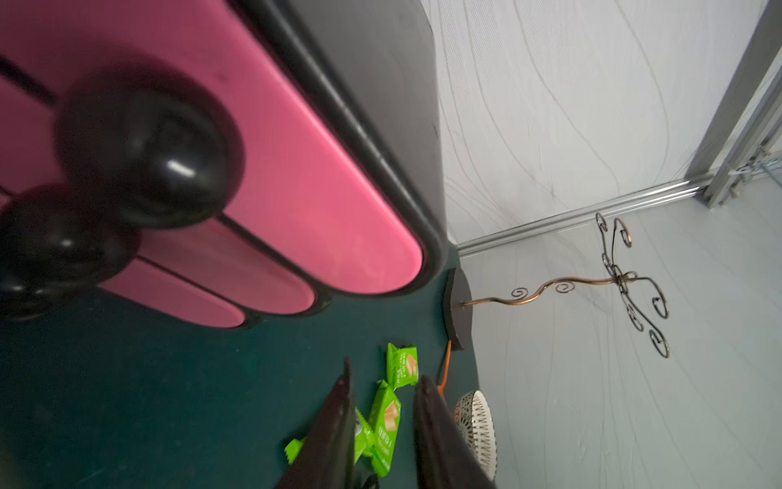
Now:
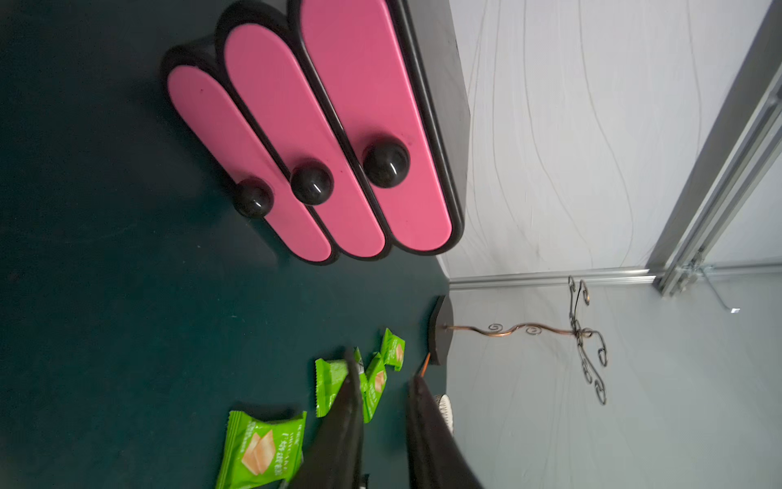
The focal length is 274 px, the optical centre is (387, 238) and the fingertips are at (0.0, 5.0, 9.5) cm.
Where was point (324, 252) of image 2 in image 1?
[236, 318]
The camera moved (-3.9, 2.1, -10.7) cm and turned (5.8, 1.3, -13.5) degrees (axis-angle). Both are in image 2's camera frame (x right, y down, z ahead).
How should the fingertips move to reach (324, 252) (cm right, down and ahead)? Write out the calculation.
In image 1: (236, 318)
Lens distortion: small
With the camera's turn undone = (236, 318) rotated by (-5.8, -1.3, 13.5) degrees = (205, 310)
Parallax in x = 205 - 324 = -119 px
Pixels from centre = 205 - 387 = -182 px
Depth = (focal length × move right - pixels from centre × move ahead) / parallax = (274 × (-3.9) - (-182) × (-10.7)) / (-119) = (-1068.6 - 1947.4) / (-119) = -3016 / (-119) = 25.3 cm
Right of the camera = (x - centre x) × depth / focal length = (324 - 387) × 25.3 / 274 = -5.8 cm
Down from the camera = (y - centre y) × depth / focal length = (252 - 238) × 25.3 / 274 = 1.3 cm
From the fingertips = (right, down, depth) - fingertips = (-5.8, 1.3, 25.3) - (0.0, 5.0, 9.5) = (-5.8, -3.7, 15.8) cm
Between the fingers? no
